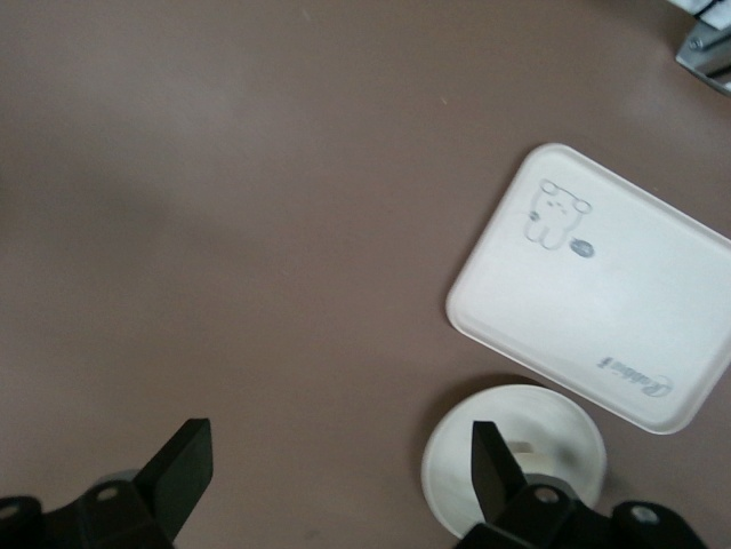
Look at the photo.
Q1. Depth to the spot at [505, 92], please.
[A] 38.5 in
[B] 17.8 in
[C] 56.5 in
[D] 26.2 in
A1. [B] 17.8 in

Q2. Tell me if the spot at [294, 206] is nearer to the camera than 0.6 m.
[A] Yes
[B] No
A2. [A] Yes

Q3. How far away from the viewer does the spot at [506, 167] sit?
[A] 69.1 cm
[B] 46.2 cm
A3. [B] 46.2 cm

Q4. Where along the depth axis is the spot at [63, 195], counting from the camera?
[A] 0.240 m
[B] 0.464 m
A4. [B] 0.464 m

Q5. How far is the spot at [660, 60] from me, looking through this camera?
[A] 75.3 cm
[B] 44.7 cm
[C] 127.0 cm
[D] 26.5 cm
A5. [B] 44.7 cm

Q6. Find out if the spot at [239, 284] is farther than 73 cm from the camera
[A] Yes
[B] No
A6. [B] No

